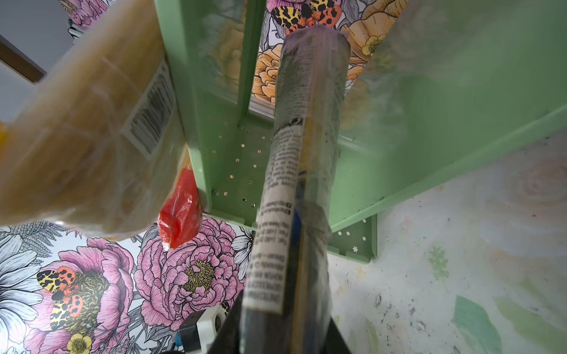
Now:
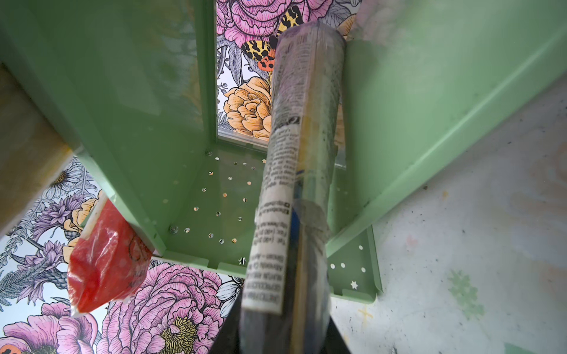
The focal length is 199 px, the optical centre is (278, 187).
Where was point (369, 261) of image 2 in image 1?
[370, 232]
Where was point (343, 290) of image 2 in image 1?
[346, 252]
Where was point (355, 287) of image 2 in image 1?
[356, 250]
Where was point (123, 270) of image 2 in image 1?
[194, 222]
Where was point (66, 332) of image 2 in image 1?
[109, 262]
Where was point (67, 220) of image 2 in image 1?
hidden
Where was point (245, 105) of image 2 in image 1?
[267, 71]
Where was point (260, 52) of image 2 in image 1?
[289, 19]
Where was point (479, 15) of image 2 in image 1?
[472, 104]
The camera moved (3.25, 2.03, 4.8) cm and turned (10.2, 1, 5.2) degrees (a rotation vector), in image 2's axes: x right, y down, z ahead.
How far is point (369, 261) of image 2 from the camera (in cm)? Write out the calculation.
Same point in image 1: (370, 232)
Lens distortion: small
Without the rotation = (370, 232) rotated by (-10.2, -1, -5.2) degrees = (376, 262)
Disparity in x = 376 − 369 = 7 px, too small to triangulate
Estimated depth ≈ 27.4 cm
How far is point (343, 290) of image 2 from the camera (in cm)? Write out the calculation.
Same point in image 1: (346, 252)
Lens distortion: small, but non-square pixels can throw off triangulation
Estimated depth ≈ 24.2 cm
